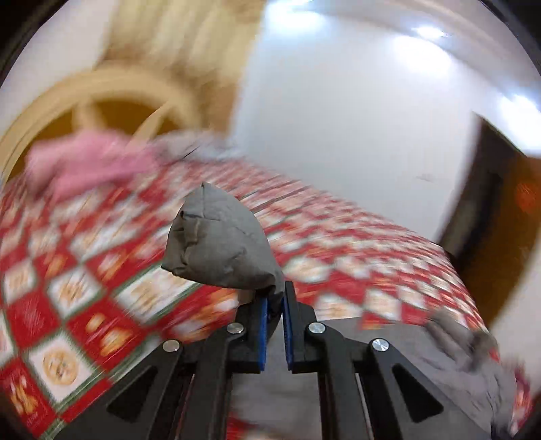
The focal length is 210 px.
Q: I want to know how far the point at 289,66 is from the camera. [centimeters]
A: ~175.8 centimeters
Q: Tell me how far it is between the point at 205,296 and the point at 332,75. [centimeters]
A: ~231.1 centimeters
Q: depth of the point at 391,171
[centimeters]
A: ~176.5 centimeters
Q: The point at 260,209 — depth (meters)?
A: ~0.667 meters
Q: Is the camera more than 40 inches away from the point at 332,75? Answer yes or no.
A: yes
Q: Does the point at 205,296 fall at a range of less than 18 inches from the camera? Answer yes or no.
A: yes
